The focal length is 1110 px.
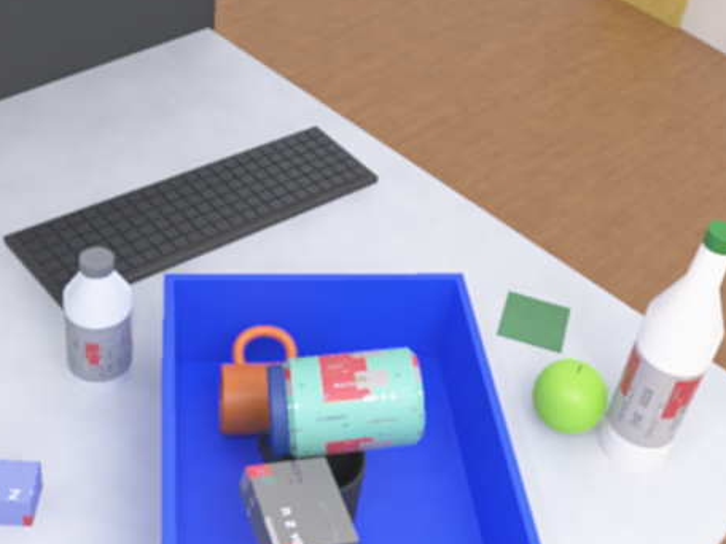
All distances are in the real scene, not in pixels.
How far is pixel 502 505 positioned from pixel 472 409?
0.122 meters

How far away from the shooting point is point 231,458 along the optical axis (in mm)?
1091

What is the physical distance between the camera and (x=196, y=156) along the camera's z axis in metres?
1.438

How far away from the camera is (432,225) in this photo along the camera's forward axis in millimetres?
1396

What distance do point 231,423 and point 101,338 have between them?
14.8cm

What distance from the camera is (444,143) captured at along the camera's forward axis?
2789mm

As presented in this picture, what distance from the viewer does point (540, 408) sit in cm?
113.7

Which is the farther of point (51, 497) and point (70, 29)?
point (70, 29)

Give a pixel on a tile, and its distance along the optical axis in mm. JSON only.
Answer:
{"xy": [534, 322], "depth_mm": 1283}

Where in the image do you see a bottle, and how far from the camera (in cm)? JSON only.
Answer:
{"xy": [97, 325], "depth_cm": 107.4}

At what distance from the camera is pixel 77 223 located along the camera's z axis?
129.3 centimetres

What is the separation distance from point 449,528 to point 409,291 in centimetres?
24.3

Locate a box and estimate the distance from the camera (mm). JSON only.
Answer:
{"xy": [296, 516], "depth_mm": 916}

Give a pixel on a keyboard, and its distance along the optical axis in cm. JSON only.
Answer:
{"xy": [193, 210], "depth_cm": 133.3}

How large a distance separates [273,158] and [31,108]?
1.042ft

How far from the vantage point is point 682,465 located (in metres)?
1.151

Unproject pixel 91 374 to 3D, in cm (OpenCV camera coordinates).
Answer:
(-26.1, 9.9, 111.9)

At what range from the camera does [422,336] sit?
1.197m

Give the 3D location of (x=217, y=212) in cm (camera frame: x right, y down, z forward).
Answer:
(-17.1, -7.1, 134.1)
